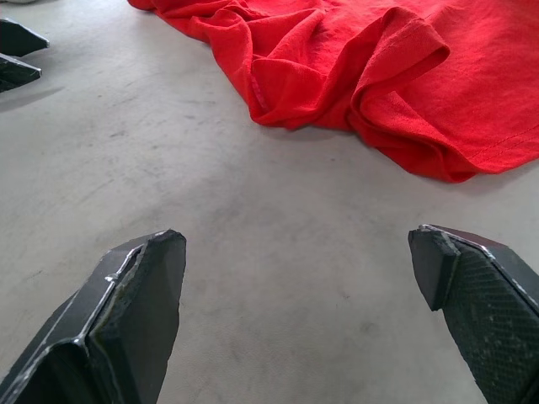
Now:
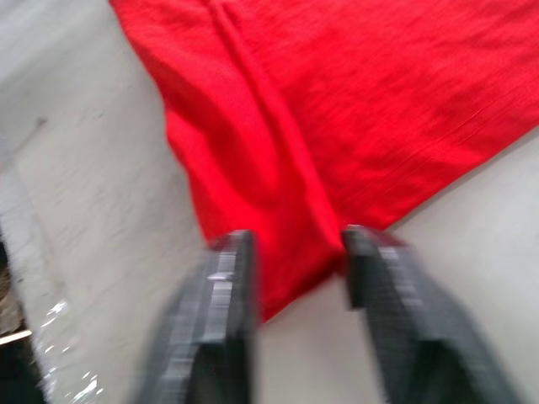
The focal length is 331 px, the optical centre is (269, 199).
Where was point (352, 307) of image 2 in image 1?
on the gripper
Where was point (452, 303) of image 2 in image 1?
on the gripper
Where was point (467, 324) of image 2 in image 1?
on the gripper
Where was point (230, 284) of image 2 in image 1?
moved
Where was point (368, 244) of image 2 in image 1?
on the gripper
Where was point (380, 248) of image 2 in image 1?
on the gripper
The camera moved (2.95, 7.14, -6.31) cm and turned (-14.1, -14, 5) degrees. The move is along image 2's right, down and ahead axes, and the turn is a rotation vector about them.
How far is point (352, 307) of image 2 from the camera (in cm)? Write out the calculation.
Same point in image 1: it moves with the camera, so can't triangulate
Estimated depth ≈ 9.0 cm
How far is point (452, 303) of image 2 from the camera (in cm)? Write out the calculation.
Same point in image 1: it moves with the camera, so can't triangulate
Estimated depth ≈ 6.3 cm
